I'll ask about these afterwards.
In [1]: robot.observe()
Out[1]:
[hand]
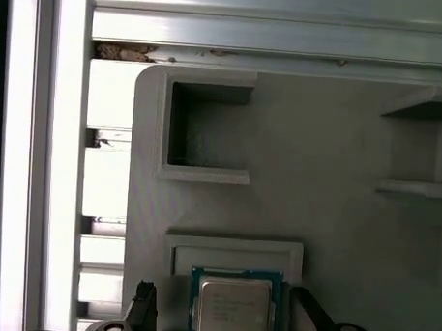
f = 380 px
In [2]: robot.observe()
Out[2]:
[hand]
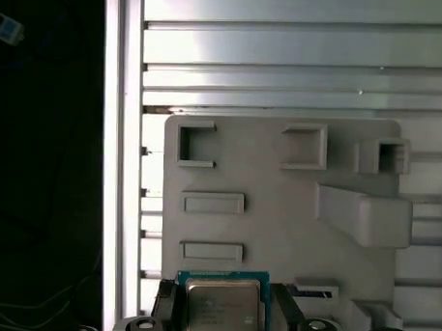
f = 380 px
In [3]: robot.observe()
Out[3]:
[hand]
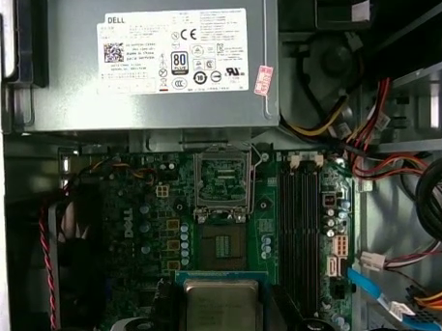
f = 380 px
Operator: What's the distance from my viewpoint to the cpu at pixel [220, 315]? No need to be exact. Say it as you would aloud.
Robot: fifteen centimetres
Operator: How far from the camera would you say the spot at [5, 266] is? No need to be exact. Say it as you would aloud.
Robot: eighteen centimetres
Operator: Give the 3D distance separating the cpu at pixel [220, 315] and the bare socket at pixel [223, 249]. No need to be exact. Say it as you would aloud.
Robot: nineteen centimetres
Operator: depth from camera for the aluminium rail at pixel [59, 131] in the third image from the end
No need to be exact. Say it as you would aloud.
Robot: seventeen centimetres
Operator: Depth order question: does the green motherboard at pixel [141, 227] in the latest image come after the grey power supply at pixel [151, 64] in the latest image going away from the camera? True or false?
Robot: true
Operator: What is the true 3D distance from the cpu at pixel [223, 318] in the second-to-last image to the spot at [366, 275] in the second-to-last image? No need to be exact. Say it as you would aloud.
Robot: twenty-five centimetres
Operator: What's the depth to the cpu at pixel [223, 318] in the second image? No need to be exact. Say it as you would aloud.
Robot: fifteen centimetres
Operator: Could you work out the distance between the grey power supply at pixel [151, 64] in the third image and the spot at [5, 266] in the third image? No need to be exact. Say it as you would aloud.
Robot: thirteen centimetres
